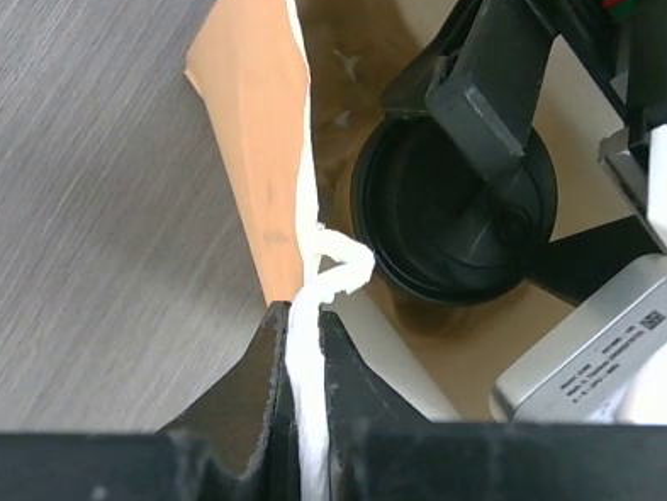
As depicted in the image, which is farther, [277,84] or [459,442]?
[277,84]

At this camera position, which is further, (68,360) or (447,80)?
(68,360)

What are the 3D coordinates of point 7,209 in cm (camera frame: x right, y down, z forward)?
(-17.5, -2.2, 35.2)

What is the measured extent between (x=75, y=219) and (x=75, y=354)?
0.242 ft

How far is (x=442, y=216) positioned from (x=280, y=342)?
0.519 feet

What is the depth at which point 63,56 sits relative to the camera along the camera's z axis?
1.169 feet

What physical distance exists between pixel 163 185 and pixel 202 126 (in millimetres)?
41

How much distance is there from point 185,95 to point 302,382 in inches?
12.12

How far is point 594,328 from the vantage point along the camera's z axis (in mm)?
122

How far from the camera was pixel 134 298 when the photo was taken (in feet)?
1.219

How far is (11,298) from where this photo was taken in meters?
0.354

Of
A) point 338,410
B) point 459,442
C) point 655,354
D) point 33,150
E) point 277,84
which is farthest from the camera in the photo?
point 33,150

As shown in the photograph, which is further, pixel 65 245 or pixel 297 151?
pixel 65 245

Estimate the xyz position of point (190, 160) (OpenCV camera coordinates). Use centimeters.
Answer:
(-8.1, -5.1, 37.7)

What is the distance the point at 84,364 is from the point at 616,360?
1.038ft

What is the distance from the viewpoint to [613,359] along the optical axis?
114 millimetres

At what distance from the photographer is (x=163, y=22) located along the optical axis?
37.0 centimetres

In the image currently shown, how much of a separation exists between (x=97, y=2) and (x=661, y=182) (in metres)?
0.326

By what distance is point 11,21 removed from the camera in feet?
1.143

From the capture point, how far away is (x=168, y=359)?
37.8 cm

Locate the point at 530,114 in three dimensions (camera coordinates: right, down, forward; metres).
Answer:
(0.042, -0.029, 0.141)

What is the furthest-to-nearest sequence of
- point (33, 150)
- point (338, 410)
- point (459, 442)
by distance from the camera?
1. point (33, 150)
2. point (338, 410)
3. point (459, 442)

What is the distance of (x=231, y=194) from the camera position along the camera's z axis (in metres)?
0.383
